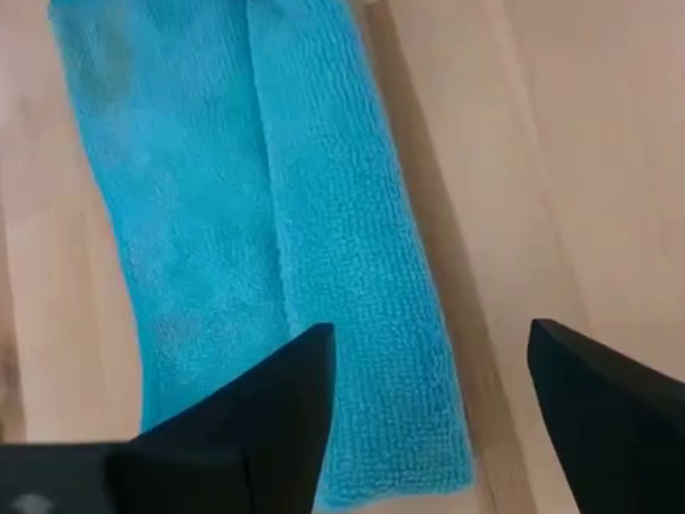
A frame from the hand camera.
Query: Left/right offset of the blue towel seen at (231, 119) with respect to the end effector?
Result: left: 0.068 m
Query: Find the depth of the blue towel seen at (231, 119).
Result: 0.191 m
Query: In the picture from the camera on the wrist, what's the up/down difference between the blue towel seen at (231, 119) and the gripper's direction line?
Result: up: 0.039 m
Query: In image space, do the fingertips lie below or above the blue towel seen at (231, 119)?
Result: below
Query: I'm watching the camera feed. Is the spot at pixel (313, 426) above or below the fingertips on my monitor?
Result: below
